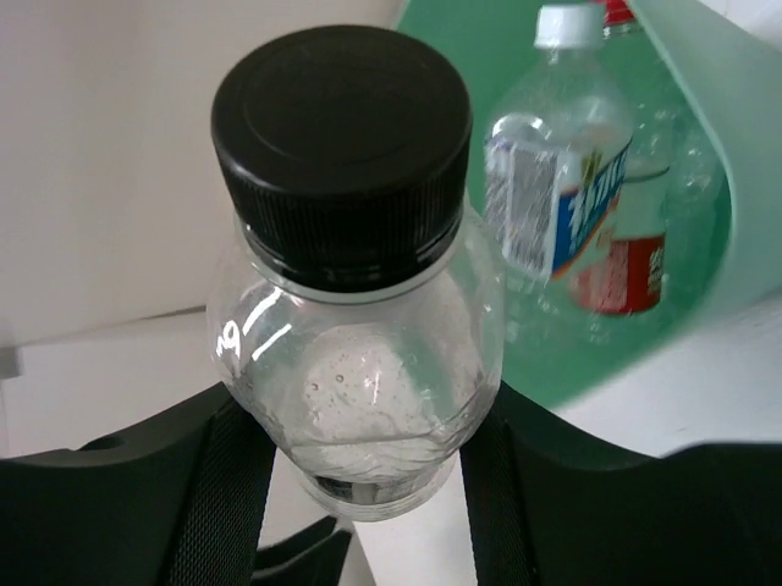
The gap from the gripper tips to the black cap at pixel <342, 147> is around 96 millimetres.
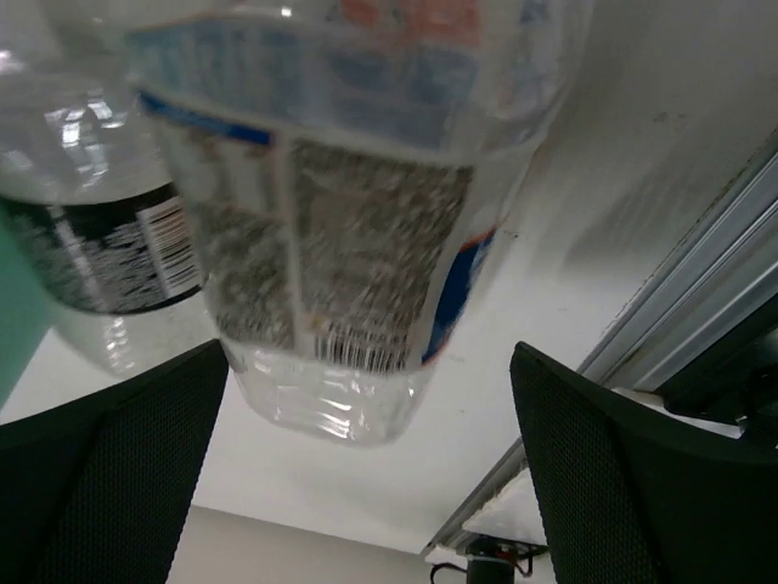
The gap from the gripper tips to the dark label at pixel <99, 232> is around 80 millimetres.
